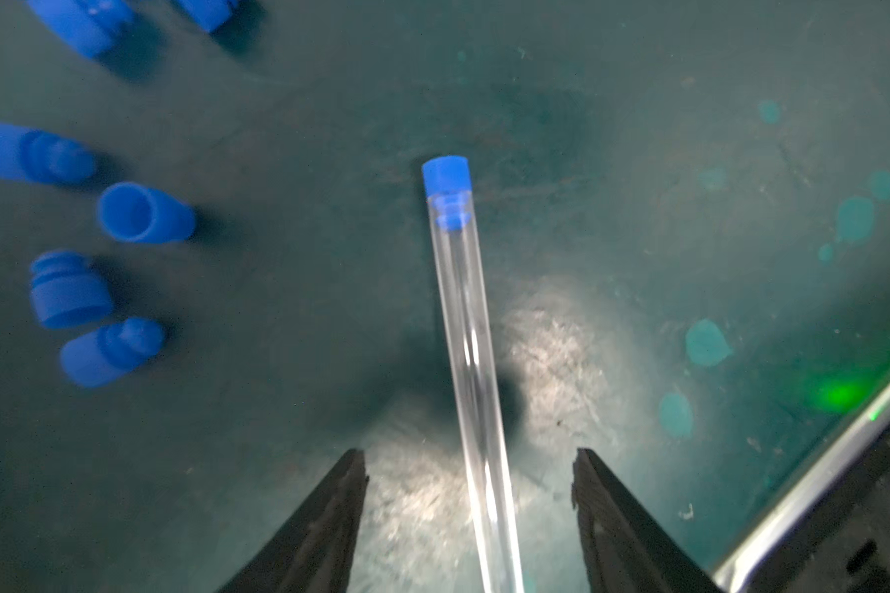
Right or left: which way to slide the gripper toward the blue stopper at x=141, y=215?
The answer is left.
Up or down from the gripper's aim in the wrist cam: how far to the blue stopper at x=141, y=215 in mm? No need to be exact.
61 mm up in the tool frame.
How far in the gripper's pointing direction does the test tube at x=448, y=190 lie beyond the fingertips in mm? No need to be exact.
Around 51 mm to go.
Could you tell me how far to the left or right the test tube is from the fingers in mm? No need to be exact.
7 mm to the left, more or less.
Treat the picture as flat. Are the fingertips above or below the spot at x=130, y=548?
The fingertips appear above the spot at x=130, y=548 in the picture.
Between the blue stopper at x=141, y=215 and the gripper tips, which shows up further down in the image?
The gripper tips are further down in the image.
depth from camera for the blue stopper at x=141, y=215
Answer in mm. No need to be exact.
Depth: 100 mm.
